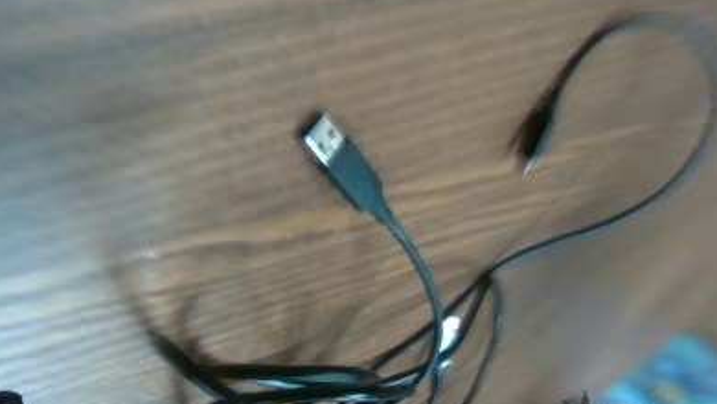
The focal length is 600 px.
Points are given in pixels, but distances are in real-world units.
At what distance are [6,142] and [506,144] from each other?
0.224 meters

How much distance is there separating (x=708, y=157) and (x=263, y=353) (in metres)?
0.471

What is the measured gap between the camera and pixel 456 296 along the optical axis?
34.5 cm

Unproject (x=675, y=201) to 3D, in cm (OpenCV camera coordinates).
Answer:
(28.2, 0.0, 55.0)

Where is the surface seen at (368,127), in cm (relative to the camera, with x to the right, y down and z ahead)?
(0.3, -2.7, 22.2)

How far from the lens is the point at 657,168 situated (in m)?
0.470

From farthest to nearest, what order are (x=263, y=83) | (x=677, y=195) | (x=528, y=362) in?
1. (x=677, y=195)
2. (x=528, y=362)
3. (x=263, y=83)

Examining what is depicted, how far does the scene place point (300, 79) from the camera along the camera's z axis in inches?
7.45

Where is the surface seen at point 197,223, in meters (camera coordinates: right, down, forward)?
(-0.052, 0.007, 0.189)

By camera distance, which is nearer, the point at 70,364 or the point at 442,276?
the point at 70,364

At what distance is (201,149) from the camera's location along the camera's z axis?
0.580 feet

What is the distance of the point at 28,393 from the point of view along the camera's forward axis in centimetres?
17.7

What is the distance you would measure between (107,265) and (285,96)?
0.075 meters

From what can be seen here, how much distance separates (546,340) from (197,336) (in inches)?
14.52

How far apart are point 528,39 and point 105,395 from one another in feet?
0.725

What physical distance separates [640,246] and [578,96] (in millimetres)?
284

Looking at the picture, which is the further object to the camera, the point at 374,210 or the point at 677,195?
the point at 677,195

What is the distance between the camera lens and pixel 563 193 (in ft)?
1.228

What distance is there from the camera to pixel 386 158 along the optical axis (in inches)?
9.42

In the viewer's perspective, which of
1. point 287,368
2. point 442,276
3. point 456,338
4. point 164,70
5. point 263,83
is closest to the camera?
point 164,70

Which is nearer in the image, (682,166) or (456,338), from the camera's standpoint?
(456,338)

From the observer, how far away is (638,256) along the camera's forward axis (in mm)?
565

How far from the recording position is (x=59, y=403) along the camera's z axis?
0.187 m
